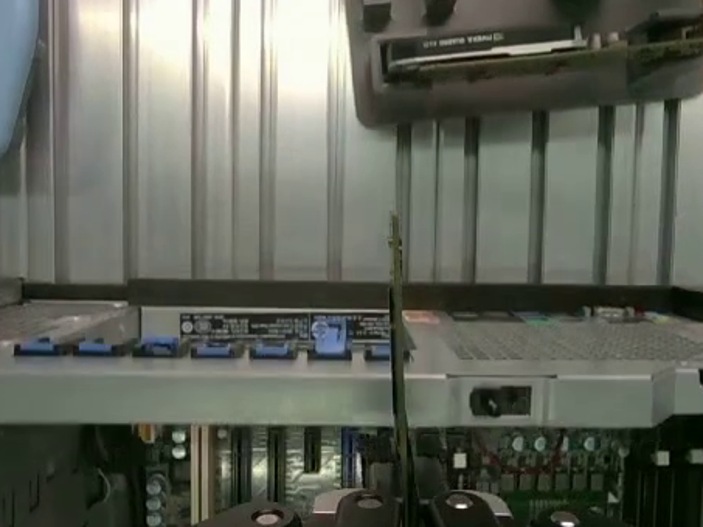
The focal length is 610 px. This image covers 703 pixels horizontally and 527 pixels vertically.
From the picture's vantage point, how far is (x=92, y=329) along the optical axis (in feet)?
0.930

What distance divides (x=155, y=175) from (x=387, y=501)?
29.1 cm

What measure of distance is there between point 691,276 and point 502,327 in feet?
0.510

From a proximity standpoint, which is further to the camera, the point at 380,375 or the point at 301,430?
the point at 301,430

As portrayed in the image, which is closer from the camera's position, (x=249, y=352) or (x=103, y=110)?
(x=249, y=352)

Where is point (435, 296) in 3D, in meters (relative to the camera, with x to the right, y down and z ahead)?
(0.048, 0.019, 0.348)

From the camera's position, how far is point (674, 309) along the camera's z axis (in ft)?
1.124

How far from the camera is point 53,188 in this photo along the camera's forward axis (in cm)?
35.9

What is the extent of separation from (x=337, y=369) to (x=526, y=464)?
199 mm

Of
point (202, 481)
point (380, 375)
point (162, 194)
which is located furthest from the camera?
point (162, 194)

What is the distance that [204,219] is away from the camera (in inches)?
14.21

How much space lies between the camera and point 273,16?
13.95 inches

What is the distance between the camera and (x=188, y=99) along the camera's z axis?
357 millimetres

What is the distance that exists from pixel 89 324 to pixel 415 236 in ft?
0.597

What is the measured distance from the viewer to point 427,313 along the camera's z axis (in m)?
0.338

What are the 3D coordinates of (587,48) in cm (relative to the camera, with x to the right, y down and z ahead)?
(11.0, -10.0, 28.0)

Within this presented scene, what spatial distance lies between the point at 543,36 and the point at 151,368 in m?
0.218

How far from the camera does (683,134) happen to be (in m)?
0.360

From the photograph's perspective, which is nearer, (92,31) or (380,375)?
(380,375)

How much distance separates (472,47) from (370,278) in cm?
14.6

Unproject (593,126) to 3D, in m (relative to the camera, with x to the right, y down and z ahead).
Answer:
(0.145, -0.082, 0.360)

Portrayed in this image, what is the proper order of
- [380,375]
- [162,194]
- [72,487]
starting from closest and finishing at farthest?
[380,375] < [72,487] < [162,194]

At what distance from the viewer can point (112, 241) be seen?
36.1cm
